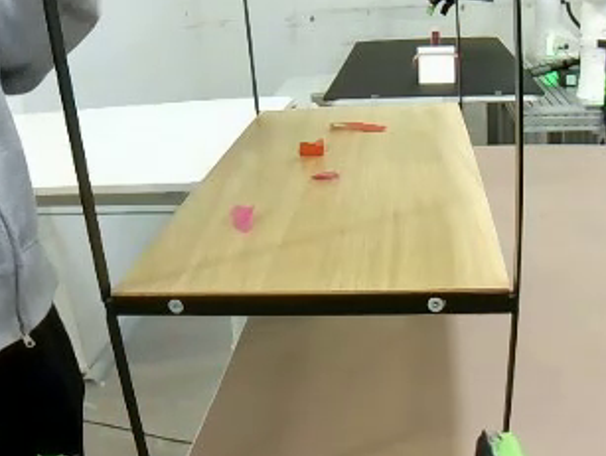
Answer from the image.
- Say the depth of the point at x=567, y=318.
- ~60.1 centimetres
- Which sits in front relative to the camera, the point at x=273, y=194 or the point at x=56, y=16?
- the point at x=56, y=16
- What is the distance between the camera and the point at x=299, y=34?
- ~350.0 centimetres
- how far past the point at x=524, y=447 is the point at x=378, y=101, depth-wise
- ~139.1 centimetres
- Measure how far the point at x=524, y=447 and the point at x=299, y=34 are from each other.
- ~324.7 centimetres
- What's the z-distance of the point at x=137, y=62 from the camera?
- ~281.6 centimetres
- Please give distance of the point at x=137, y=62 from the point at x=567, y=318.
- ~251.0 centimetres
